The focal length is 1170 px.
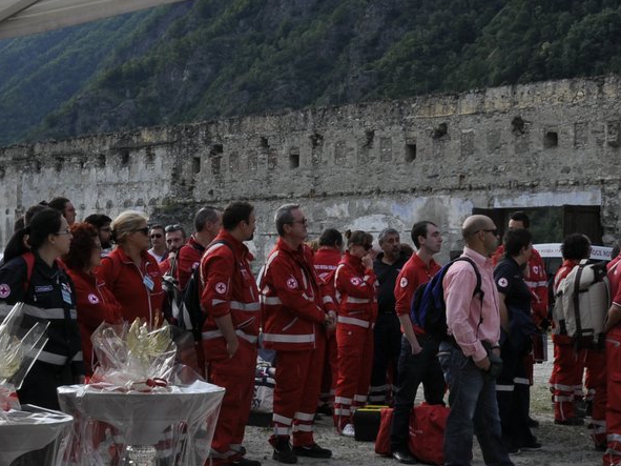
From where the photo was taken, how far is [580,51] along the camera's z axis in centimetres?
6182

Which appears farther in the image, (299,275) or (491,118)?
(491,118)

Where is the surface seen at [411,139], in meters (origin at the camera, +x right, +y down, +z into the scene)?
(2.74, -2.52, 32.88)

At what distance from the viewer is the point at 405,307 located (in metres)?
10.6

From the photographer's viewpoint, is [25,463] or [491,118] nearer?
[25,463]

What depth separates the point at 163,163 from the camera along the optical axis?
36.1m

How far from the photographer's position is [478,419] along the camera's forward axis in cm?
821

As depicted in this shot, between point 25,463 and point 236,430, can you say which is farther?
point 236,430

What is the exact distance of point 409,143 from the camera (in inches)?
1296

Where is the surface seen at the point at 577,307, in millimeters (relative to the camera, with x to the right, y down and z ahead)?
(2321, 665, 10385)

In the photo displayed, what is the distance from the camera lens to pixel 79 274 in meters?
7.33

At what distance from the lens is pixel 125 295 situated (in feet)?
26.2

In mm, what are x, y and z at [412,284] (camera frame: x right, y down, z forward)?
(912, 474, 10648)

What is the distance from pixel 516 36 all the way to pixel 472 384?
59902 mm

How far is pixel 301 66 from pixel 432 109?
47406mm

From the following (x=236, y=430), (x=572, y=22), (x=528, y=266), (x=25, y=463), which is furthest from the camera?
(x=572, y=22)

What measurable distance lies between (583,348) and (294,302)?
3129 millimetres

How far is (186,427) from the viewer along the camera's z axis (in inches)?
111

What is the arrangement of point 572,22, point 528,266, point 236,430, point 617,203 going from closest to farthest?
point 236,430 → point 528,266 → point 617,203 → point 572,22

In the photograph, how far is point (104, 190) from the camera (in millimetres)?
37011

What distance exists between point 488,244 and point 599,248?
18791 millimetres

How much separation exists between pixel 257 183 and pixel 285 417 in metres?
25.7

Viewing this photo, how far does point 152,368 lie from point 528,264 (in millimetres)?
8722
